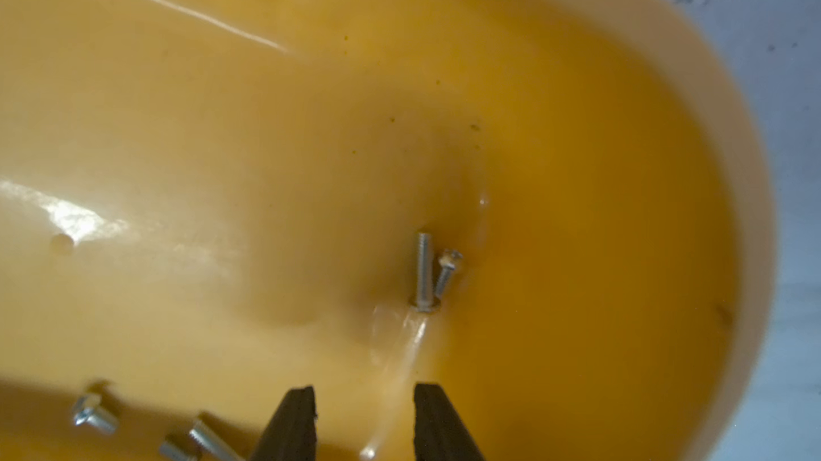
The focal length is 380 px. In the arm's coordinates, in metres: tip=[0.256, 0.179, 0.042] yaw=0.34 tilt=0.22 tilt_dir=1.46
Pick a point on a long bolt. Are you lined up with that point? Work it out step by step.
Long bolt: at (203, 435)
Where the gripper would land: (354, 333)
Error right in the image ~ -0.051 m
Error up in the image ~ -0.034 m
Image right, in the arm's axes = (cos(yaw), sin(yaw)) = (cos(0.34), sin(0.34)) = (0.943, 0.333)
Image up, in the arm's axes = (-sin(yaw), cos(yaw)) = (-0.333, 0.943)
Move = error right * image right + error up * image up = -0.051 * (0.943, 0.333) + (-0.034) * (-0.333, 0.943) = (-0.037, -0.049) m
New position = tip + move = (0.256, 0.179) + (-0.037, -0.049) = (0.219, 0.130) m
Length of the move = sqrt((-0.037)**2 + (-0.049)**2) = 0.061 m
Lined up (within 0.02 m)? 0.061 >= 0.02, so no
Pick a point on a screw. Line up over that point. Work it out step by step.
Screw: at (89, 414)
Where the gripper would land: (354, 333)
Error right in the image ~ -0.085 m
Error up in the image ~ -0.023 m
Image right, in the arm's axes = (cos(yaw), sin(yaw)) = (cos(0.34), sin(0.34)) = (0.943, 0.333)
Image up, in the arm's axes = (-sin(yaw), cos(yaw)) = (-0.333, 0.943)
Move = error right * image right + error up * image up = -0.085 * (0.943, 0.333) + (-0.023) * (-0.333, 0.943) = (-0.072, -0.050) m
New position = tip + move = (0.256, 0.179) + (-0.072, -0.050) = (0.184, 0.129) m
Length of the move = sqrt((-0.072)**2 + (-0.050)**2) = 0.088 m
Lined up to begin with (within 0.02 m)? 0.088 >= 0.02, so no
